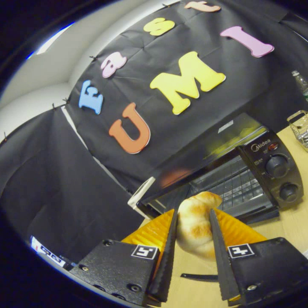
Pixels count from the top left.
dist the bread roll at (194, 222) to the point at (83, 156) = 108.0 centimeters
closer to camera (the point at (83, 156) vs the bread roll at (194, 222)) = The bread roll at (194, 222)
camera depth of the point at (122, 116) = 87.2 centimeters
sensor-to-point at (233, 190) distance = 29.4 centimeters
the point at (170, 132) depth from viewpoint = 75.9 centimeters
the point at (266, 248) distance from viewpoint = 3.9 centimeters
